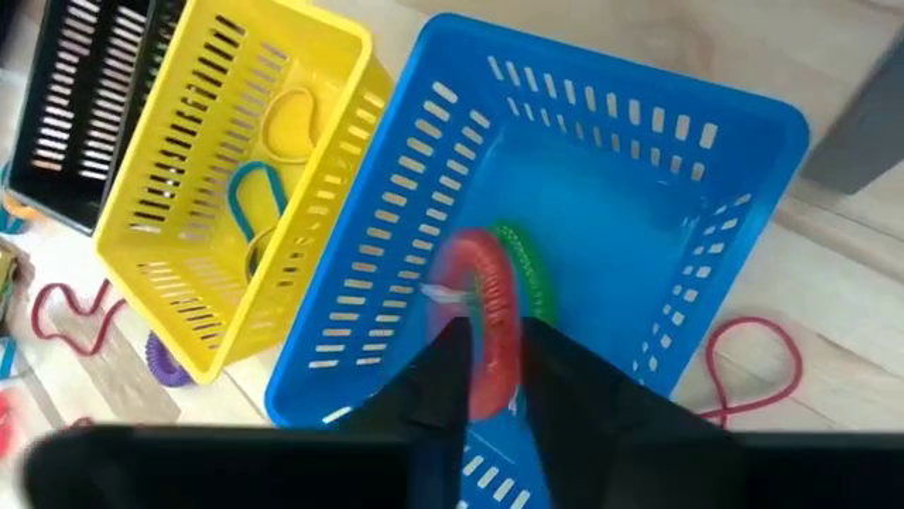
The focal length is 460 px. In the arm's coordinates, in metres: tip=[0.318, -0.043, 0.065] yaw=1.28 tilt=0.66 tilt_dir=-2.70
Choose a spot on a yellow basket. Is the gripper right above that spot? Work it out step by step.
Yellow basket: pixel (259, 50)
Spot straight below the gripper: (570, 325)
Offset right in the picture ≈ -0.150 m
Offset up in the picture ≈ 0.137 m
Picture right, in the arm's axes = (cos(yaw), sin(yaw)) = (cos(1.28), sin(1.28)) = (0.287, 0.958)
Picture up, in the arm's axes = (-sin(yaw), cos(yaw)) = (-0.958, 0.287)
Move = offset right * picture right + offset up * picture up = -0.150 * (0.287, 0.958) + 0.137 * (-0.958, 0.287) = (-0.174, -0.104) m
New position = tip + move = (0.318, -0.043) + (-0.174, -0.104) = (0.144, -0.147) m
Length of the move = sqrt((-0.174)^2 + (-0.104)^2) = 0.203 m
Lined up (within 0.02 m)? 0.203 >= 0.02, so no
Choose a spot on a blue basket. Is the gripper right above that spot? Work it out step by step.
Blue basket: pixel (557, 139)
Spot straight below the gripper: (570, 325)
Offset right in the picture ≈ -0.002 m
Offset up in the picture ≈ 0.072 m
Picture right, in the arm's axes = (cos(yaw), sin(yaw)) = (cos(1.28), sin(1.28)) = (0.287, 0.958)
Picture up, in the arm's axes = (-sin(yaw), cos(yaw)) = (-0.958, 0.287)
Move = offset right * picture right + offset up * picture up = -0.002 * (0.287, 0.958) + 0.072 * (-0.958, 0.287) = (-0.070, 0.019) m
New position = tip + move = (0.318, -0.043) + (-0.070, 0.019) = (0.248, -0.024) m
Length of the move = sqrt((-0.070)^2 + 0.019^2) = 0.073 m
Lined up (within 0.02 m)? 0.073 >= 0.02, so no
